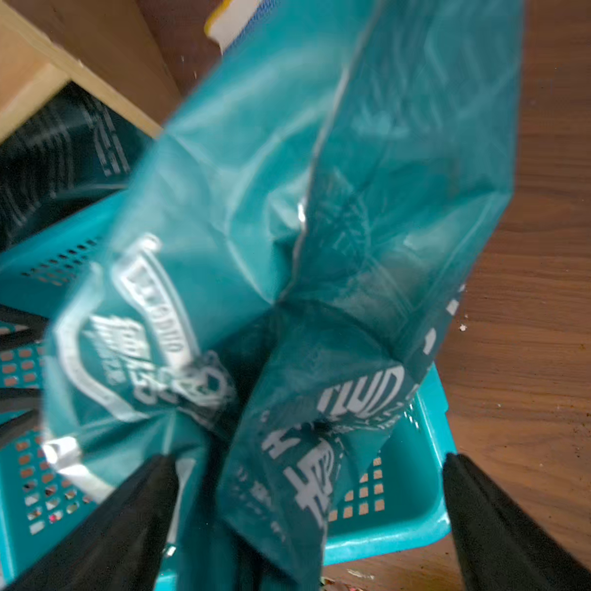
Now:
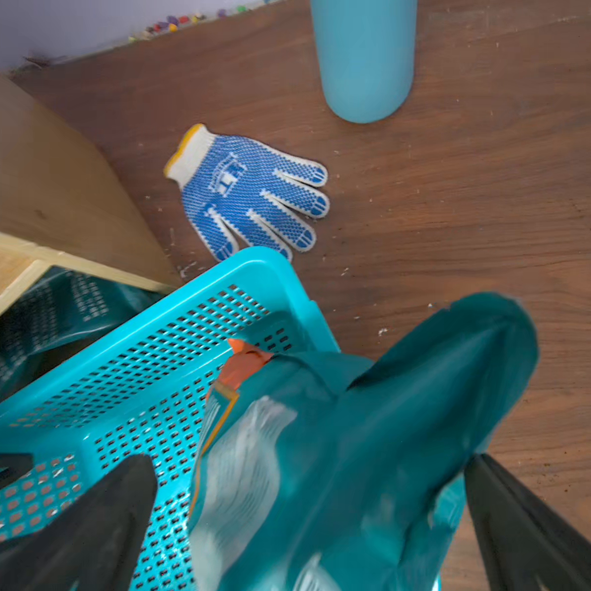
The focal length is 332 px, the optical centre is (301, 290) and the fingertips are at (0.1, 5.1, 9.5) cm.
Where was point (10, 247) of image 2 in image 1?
[22, 35]
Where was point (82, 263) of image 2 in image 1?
[102, 89]
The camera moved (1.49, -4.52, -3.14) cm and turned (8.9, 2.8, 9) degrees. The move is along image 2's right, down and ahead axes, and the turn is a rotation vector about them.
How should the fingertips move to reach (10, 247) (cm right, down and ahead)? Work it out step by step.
In image 1: (22, 35)
Lens distortion: small, but non-square pixels can throw off triangulation
Depth: about 20.4 cm
Right of the camera: about -18.0 cm
Down from the camera: about -2.5 cm
From the fingertips = (right, down, depth) - fingertips = (-18.0, -2.5, 20.4) - (0.1, 5.1, 9.5) = (-18.1, -7.6, 10.9) cm
Would closing now pinch that exact spot? no
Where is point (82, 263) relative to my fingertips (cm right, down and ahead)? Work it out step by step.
In image 1: (102, 89)
Lens distortion: small, but non-square pixels can throw off triangulation
Depth: about 25.2 cm
Right of the camera: about -16.7 cm
Down from the camera: about -1.9 cm
From the fingertips = (right, down, depth) - fingertips = (-16.7, -1.9, 25.2) - (0.1, 5.1, 9.5) = (-16.8, -7.0, 15.7) cm
Would closing now pinch that exact spot? no
